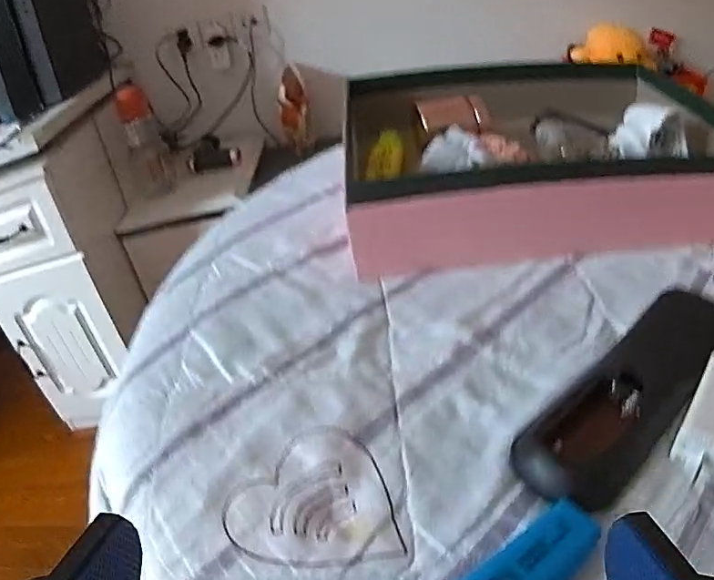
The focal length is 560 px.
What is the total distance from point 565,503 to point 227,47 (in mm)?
1353

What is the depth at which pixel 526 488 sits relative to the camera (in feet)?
0.610

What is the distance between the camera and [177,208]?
114.8 cm

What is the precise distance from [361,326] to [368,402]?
0.173 feet

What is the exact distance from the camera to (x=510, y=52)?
1.311 meters

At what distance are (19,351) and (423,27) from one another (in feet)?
4.006

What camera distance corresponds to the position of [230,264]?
1.137 feet

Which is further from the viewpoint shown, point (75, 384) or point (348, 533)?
point (75, 384)

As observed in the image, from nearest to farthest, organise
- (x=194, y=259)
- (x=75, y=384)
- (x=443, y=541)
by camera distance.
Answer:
(x=443, y=541) < (x=194, y=259) < (x=75, y=384)

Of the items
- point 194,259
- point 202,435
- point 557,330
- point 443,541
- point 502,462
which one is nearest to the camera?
point 443,541

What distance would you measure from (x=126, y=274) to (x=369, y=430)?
1080mm

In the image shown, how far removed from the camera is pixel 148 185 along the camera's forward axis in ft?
3.921

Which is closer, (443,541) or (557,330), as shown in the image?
(443,541)

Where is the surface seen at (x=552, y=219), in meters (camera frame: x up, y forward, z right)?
(0.040, 0.292, 0.106)

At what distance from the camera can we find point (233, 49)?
1.278 m

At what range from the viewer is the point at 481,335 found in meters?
0.258

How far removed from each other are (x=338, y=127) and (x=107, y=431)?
1264 mm

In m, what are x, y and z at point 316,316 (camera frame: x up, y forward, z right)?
(-0.013, 0.288, -0.021)

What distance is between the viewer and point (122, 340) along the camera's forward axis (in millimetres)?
1116

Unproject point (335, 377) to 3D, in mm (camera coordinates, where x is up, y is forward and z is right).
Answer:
(-39, 250, -10)

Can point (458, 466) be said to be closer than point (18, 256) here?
Yes

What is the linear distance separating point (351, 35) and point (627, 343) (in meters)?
1.249

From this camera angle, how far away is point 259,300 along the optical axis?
0.307 metres
